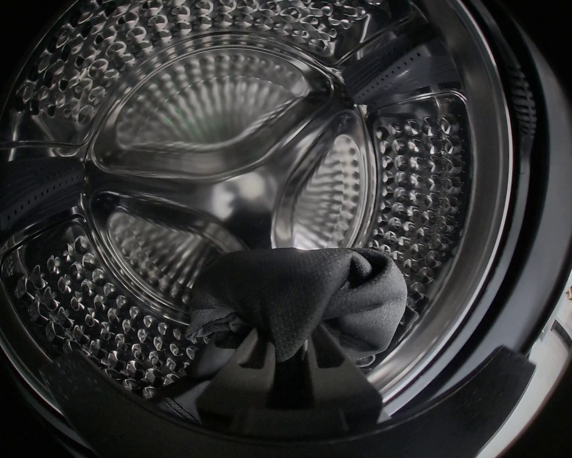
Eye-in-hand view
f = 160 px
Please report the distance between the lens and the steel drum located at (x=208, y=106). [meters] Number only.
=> 0.161
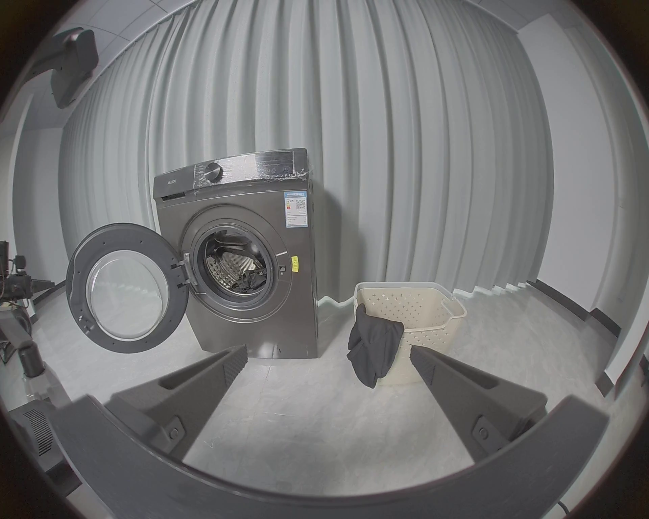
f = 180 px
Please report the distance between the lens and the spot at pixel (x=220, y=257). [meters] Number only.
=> 0.882
